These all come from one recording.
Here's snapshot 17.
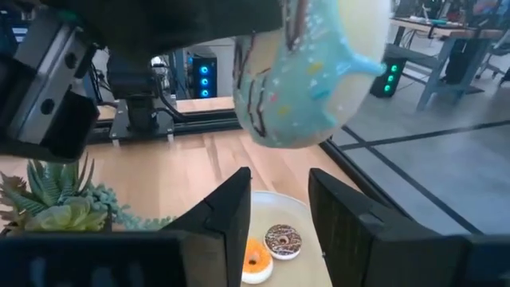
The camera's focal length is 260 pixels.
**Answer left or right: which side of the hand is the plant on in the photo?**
Left

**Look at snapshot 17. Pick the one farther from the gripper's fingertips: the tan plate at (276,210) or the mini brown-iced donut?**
The tan plate

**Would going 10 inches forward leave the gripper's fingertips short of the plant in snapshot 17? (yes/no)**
No

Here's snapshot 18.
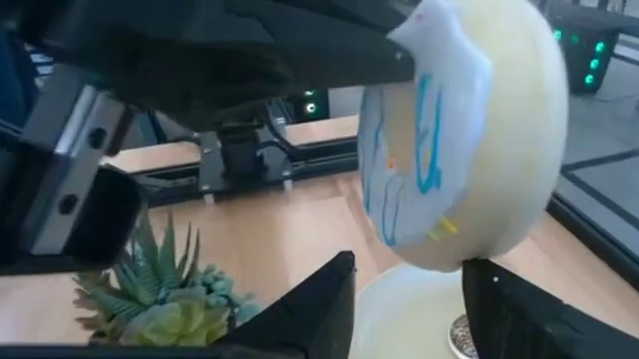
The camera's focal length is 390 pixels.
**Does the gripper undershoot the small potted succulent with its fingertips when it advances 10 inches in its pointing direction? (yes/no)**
No

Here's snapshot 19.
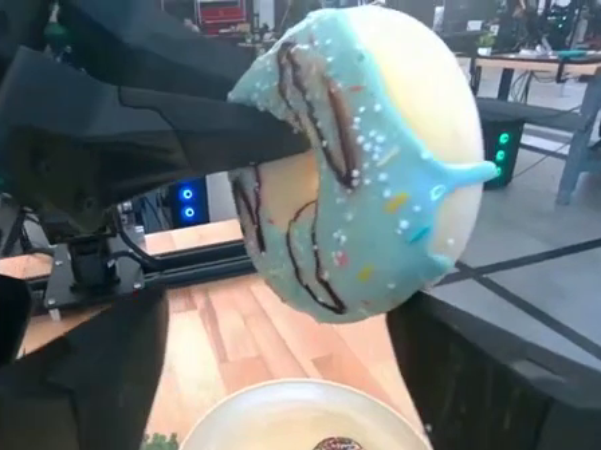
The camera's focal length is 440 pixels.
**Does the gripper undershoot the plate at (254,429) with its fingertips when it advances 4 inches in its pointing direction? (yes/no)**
Yes

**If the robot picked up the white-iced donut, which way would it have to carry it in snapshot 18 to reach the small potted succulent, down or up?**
Down

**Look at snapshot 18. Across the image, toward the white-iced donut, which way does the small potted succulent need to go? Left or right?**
Right

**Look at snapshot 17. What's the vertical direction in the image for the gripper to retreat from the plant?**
Up

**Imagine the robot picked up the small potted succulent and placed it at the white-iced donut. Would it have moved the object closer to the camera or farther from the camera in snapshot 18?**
Closer

